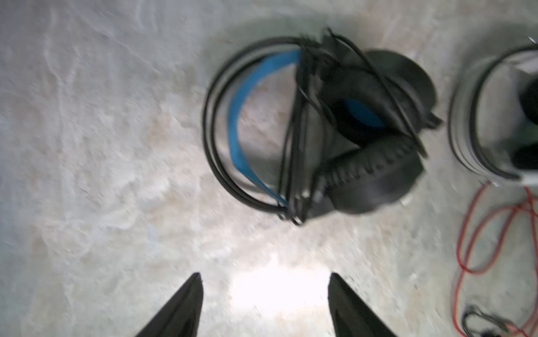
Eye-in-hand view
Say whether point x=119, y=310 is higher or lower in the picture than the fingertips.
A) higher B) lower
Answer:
B
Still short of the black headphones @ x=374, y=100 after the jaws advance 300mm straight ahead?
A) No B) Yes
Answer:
A
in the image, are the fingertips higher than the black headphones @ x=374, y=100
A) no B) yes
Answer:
A
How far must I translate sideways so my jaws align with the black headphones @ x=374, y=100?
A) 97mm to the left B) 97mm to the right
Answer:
B
